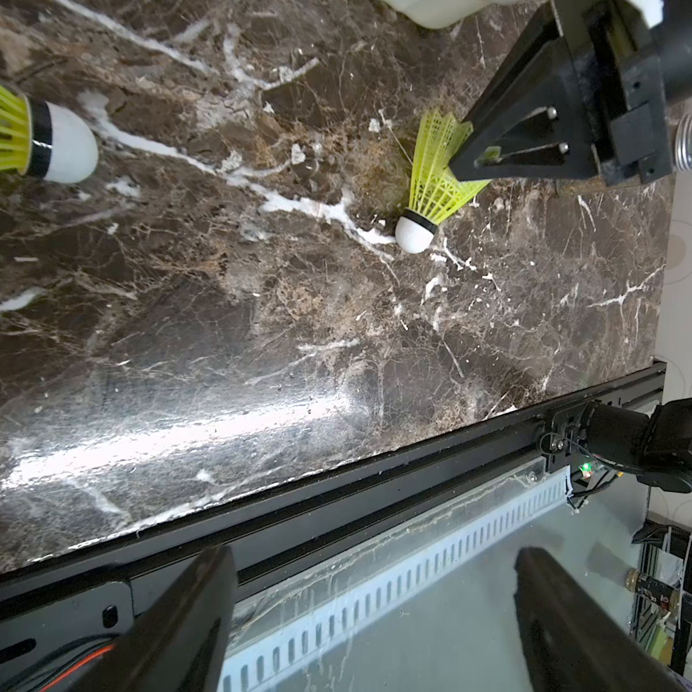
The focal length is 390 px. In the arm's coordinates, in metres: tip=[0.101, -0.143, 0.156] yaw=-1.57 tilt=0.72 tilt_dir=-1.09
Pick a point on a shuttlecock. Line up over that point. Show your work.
Shuttlecock: pixel (442, 193)
Where the gripper would land: (204, 407)
Error right in the picture ~ 0.145 m
Error up in the picture ~ 0.116 m
Picture right, in the arm's axes = (cos(yaw), sin(yaw)) = (cos(-1.57), sin(-1.57)) = (0.001, -1.000)
Picture up, in the arm's axes = (-sin(yaw), cos(yaw)) = (1.000, 0.001)
Move = error right * picture right + error up * picture up = 0.145 * (0.001, -1.000) + 0.116 * (1.000, 0.001) = (0.116, -0.145) m
Goal = tip + move = (0.101, -0.143) + (0.116, -0.145) = (0.217, -0.288) m
Distance to move = sqrt(0.116**2 + (-0.145)**2) = 0.186 m
Lined up already (within 0.02 m)? 0.186 >= 0.02, so no
